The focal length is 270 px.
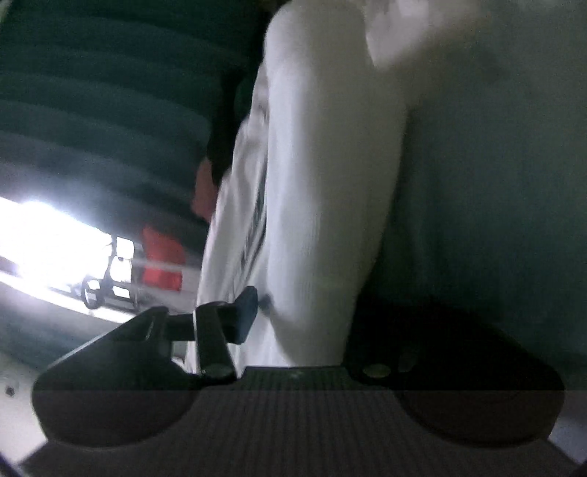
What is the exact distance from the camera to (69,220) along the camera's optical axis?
1038 millimetres

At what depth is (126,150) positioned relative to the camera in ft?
3.45

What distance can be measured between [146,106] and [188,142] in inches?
11.05

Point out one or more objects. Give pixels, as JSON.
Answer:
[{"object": "sheet", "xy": [495, 184]}]

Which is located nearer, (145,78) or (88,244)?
(145,78)

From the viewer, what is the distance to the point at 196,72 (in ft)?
3.39

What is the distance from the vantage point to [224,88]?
1.07 metres

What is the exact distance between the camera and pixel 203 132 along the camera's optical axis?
115.7 centimetres

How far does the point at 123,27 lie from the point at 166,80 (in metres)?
0.40

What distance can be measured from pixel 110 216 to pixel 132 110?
527 mm

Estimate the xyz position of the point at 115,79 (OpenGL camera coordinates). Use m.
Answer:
(-0.845, 0.698, -0.899)

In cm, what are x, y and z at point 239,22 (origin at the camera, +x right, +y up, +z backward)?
(-28.2, 98.6, -98.7)

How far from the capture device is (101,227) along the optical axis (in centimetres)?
112.6

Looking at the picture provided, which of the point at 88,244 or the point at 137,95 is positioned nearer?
the point at 137,95

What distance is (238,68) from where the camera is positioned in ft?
3.56

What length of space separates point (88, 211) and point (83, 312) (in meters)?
0.81

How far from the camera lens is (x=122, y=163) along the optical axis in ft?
3.50
